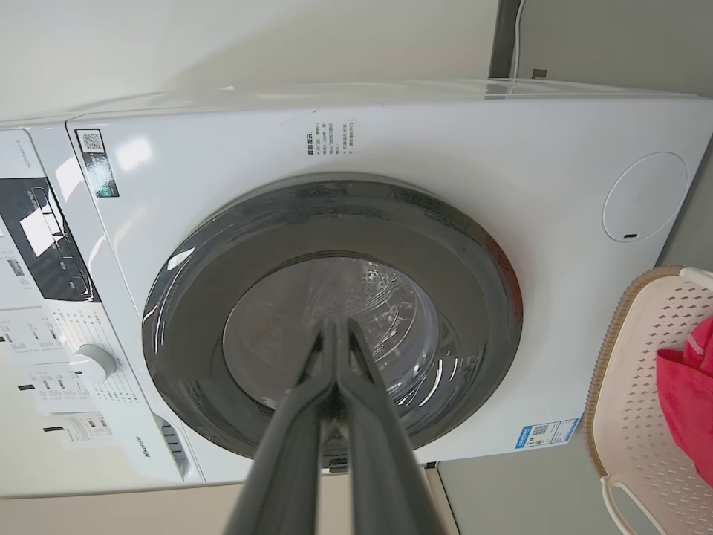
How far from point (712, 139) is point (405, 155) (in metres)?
0.35

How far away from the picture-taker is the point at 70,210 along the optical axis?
1.160ft

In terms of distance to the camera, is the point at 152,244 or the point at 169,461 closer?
the point at 152,244

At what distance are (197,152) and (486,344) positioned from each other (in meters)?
0.40

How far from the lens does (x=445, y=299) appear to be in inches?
16.88

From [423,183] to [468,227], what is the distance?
0.06 m

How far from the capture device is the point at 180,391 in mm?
460

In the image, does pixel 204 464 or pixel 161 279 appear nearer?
pixel 161 279

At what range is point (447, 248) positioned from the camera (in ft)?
1.25

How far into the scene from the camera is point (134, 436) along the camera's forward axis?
1.802ft

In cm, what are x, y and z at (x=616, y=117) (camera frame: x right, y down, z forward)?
(25.8, -14.9, 36.9)

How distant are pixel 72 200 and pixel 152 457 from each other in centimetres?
45.5

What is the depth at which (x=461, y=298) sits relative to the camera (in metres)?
0.42

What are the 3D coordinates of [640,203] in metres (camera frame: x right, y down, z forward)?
(0.320, -0.072, 0.421)

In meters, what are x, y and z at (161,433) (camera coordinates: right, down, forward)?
(-0.308, 0.264, 0.548)

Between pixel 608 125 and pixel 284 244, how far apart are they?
1.133ft

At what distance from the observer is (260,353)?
501mm

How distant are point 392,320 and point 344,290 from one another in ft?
0.28

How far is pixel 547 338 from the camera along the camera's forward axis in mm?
514

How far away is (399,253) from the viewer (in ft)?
1.25

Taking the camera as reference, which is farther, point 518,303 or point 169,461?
point 169,461
